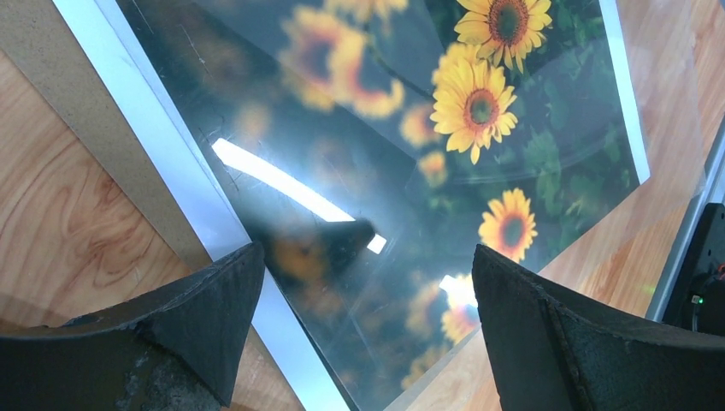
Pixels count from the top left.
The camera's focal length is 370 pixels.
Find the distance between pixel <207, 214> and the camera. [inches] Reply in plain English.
Relative to the camera, pixel <207, 214> sits at a depth of 5.6 in.
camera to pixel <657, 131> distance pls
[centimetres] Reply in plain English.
From the viewpoint of this photo, pixel <657, 131> is 29.9 cm away.
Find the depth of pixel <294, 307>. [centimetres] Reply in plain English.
The range from the camera to pixel <294, 307> is 16.2 cm.
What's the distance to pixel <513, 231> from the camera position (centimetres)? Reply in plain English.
Pixel <513, 231> appears at a camera distance of 22.3 cm.
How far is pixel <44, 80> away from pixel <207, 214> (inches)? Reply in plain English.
A string stretched from pixel <44, 80> to pixel <207, 214> would measure 2.6 in.
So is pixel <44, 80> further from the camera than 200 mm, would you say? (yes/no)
no
